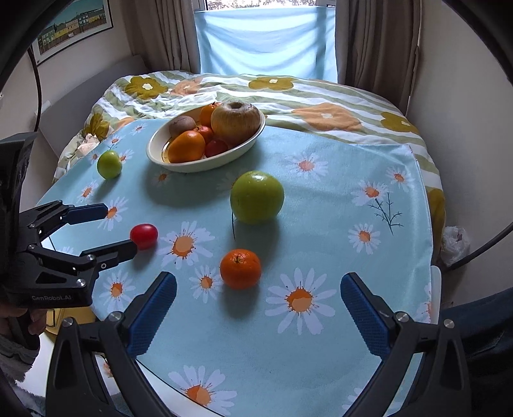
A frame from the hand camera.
**Would you mind estimating how wide the large green apple seen at (257, 196) is (cm)?**
5.1

**Exceeds 7.6 centimetres in width: the small orange seen at (239, 268)? (Y/N)**
N.

**Report the depth value at the small orange seen at (239, 268). In cm, please.**
15.5

**Estimate depth: the large green apple seen at (257, 196). In cm, please.**
17.8

**Seen from the camera, which is farther off, the red tomato seen at (143, 235) or the small green apple seen at (109, 165)?**
small green apple

